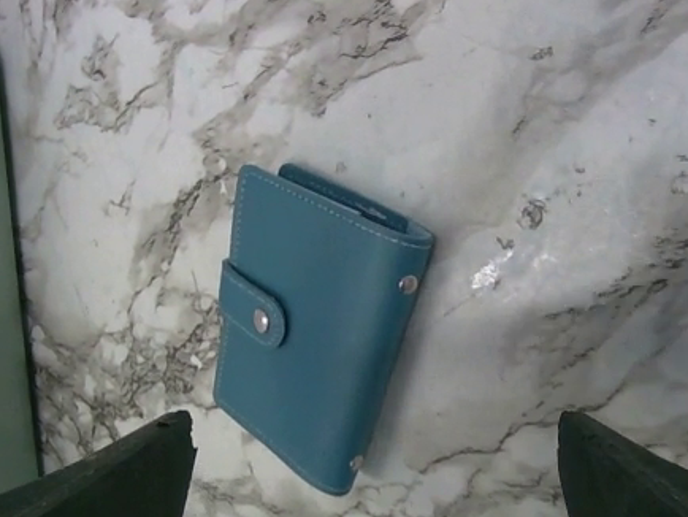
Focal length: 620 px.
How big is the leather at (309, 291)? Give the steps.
Actual size ≈ 10.6 cm
Edges: (261, 441), (343, 187)
Size in the image = sqrt((343 - 261)^2 + (441 - 187)^2) = 267 px
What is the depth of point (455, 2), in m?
0.181
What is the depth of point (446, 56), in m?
0.187
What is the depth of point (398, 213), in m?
0.210
